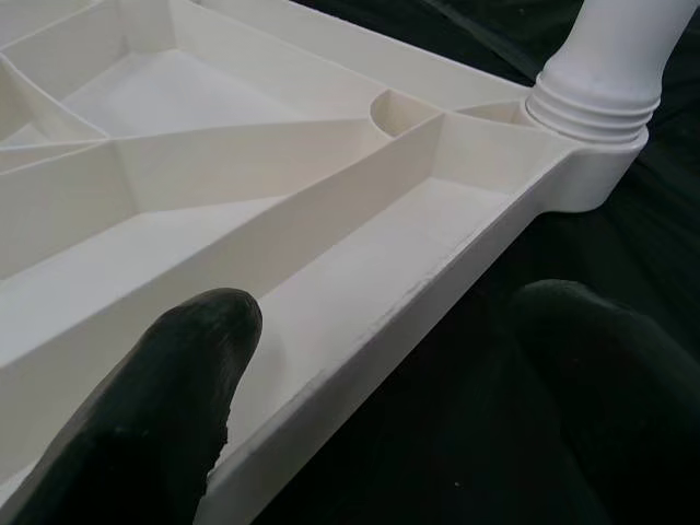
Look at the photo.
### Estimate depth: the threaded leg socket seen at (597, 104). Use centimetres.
17.9 centimeters

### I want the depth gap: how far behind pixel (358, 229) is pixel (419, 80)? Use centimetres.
6.7 centimeters

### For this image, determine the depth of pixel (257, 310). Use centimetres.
9.5 centimeters

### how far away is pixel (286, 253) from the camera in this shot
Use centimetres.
14.9 centimeters

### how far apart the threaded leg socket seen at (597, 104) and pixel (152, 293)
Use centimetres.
17.9 centimeters

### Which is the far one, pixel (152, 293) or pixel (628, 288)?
Pixel (628, 288)

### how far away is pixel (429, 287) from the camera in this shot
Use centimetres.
11.5 centimeters

